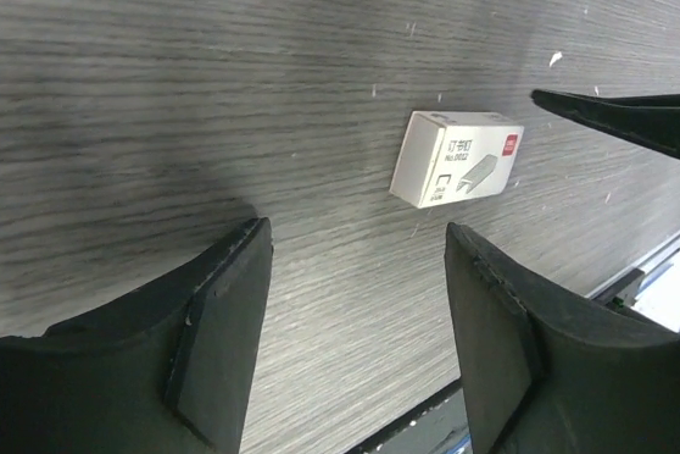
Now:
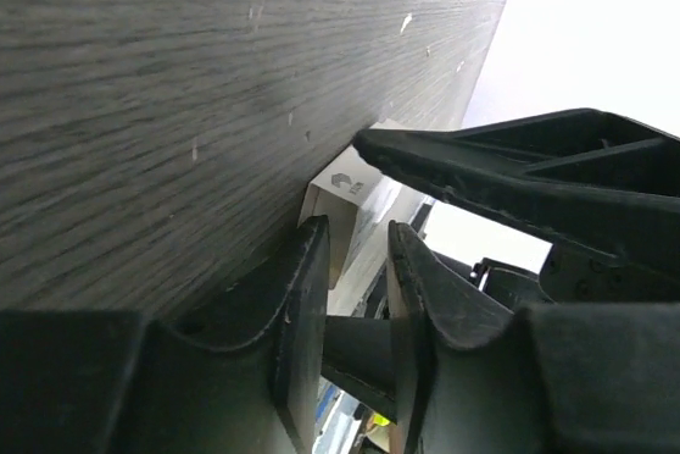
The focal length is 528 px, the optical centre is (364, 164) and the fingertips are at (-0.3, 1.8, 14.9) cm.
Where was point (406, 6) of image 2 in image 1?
[552, 45]
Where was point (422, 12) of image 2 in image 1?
[577, 54]
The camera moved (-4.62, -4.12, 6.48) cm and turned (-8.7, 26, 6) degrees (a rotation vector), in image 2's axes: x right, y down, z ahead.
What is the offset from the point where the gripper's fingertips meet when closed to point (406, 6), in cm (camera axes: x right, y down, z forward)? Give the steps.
Same point in image 1: (552, 45)
Lens distortion: small
Without the rotation = (552, 45) rotated by (8.7, -26, -6) degrees = (290, -43)
Disparity in x = 290 − 406 = -116 px
Pixels from centre = 290 − 364 = -74 px
Depth = (focal length × move right − pixels from centre × move ahead) / disparity = (528 × (-4.62) − (-74) × 6.48) / (-116) = (-2439.36 − (-479.52)) / (-116) = -1959.84 / (-116) = 16.9 cm
Right of the camera = (x − centre x) × depth / focal length = (406 − 364) × 16.9 / 528 = 1.3 cm
Down from the camera = (y − centre y) × depth / focal length = (6 − 164) × 16.9 / 528 = -5.1 cm
From the fingertips = (right, down, depth) − fingertips = (1.3, -5.1, 16.9) − (-0.3, 1.8, 14.9) = (1.6, -6.9, 2.0) cm
Between the fingers? no
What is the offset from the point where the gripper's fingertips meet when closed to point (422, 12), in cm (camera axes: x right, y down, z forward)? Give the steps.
Same point in image 1: (577, 54)
Lens distortion: small
Without the rotation = (577, 54) rotated by (8.7, -26, -6) degrees = (314, -33)
Disparity in x = 314 − 422 = -108 px
Pixels from centre = 314 − 364 = -50 px
Depth = (focal length × move right − pixels from centre × move ahead) / disparity = (528 × (-4.62) − (-50) × 6.48) / (-108) = (-2439.36 − (-324)) / (-108) = -2115.36 / (-108) = 19.6 cm
Right of the camera = (x − centre x) × depth / focal length = (422 − 364) × 19.6 / 528 = 2.2 cm
Down from the camera = (y − centre y) × depth / focal length = (12 − 164) × 19.6 / 528 = -5.6 cm
From the fingertips = (right, down, depth) − fingertips = (2.2, -5.6, 19.6) − (-0.3, 1.8, 14.9) = (2.5, -7.4, 4.7) cm
Between the fingers? no
